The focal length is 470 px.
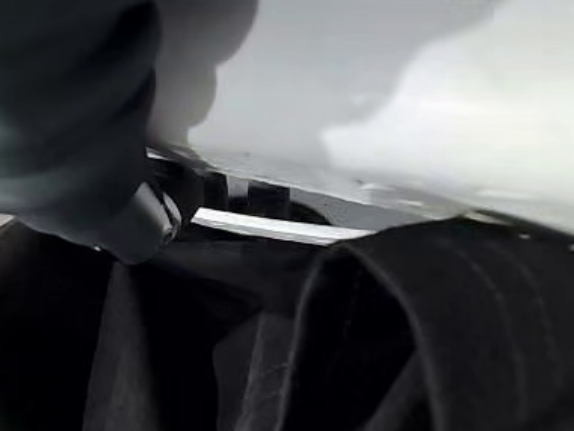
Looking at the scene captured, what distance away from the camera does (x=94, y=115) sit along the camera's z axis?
61mm

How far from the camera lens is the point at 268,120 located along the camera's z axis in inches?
2.86

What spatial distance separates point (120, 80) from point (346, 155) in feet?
0.108

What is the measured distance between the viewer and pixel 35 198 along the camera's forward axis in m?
0.066

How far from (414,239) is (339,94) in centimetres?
3.2

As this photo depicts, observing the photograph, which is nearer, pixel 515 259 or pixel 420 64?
pixel 420 64

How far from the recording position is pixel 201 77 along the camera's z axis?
7.3cm

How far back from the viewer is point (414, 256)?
0.084 meters

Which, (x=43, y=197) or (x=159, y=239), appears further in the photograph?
(x=159, y=239)

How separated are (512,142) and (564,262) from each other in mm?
32

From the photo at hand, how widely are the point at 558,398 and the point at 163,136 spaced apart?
0.247 ft

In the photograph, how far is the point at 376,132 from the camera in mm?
68

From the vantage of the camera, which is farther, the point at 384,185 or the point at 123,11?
the point at 384,185

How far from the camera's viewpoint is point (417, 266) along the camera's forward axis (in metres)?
0.083

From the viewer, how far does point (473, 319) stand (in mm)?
79

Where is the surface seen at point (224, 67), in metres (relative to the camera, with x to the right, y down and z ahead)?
(-0.009, -0.022, 0.072)

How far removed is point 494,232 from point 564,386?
2.6cm

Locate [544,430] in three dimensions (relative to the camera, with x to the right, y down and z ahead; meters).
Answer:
(0.039, 0.033, 0.076)

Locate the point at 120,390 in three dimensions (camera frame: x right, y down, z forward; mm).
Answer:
(-38, 40, 103)

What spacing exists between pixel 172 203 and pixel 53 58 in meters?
0.045

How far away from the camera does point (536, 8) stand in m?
0.060
